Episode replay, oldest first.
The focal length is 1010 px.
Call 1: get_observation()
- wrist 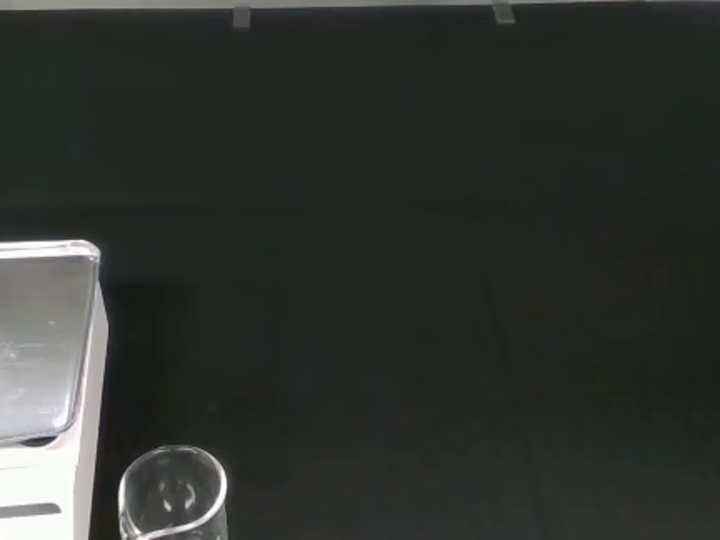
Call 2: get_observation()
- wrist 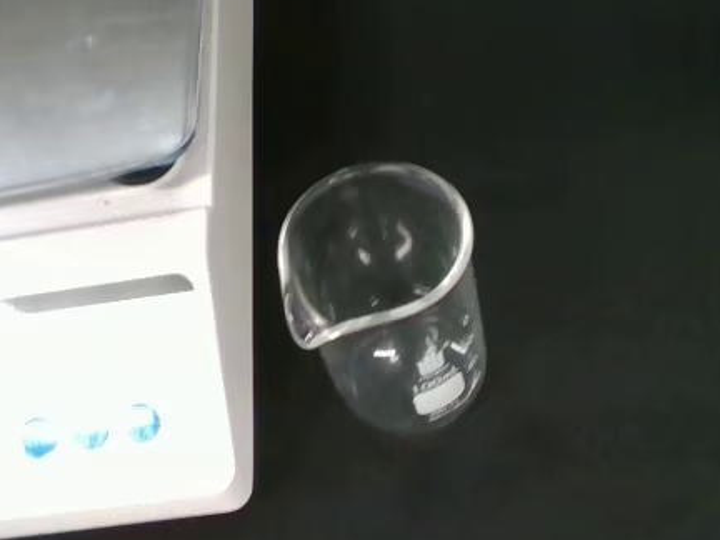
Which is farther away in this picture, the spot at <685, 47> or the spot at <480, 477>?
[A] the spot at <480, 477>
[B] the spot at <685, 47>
B
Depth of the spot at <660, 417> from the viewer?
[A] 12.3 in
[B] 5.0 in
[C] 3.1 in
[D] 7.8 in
A
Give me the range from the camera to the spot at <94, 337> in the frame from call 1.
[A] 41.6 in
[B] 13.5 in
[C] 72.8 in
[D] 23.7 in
D
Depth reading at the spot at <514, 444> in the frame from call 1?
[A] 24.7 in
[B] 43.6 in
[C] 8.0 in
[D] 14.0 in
A
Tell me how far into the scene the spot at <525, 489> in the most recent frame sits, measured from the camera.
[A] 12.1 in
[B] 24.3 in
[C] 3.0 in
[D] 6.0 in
A
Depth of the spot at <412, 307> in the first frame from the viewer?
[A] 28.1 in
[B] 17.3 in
A
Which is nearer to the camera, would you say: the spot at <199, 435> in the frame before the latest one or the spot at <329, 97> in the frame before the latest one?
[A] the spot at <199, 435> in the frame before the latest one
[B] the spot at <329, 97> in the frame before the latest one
A
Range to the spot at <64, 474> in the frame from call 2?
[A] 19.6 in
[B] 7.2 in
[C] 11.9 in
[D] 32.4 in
C
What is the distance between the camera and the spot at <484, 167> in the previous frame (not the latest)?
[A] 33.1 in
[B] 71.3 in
A
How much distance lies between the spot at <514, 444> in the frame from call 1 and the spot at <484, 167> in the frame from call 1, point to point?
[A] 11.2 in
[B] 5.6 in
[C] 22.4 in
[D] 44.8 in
A
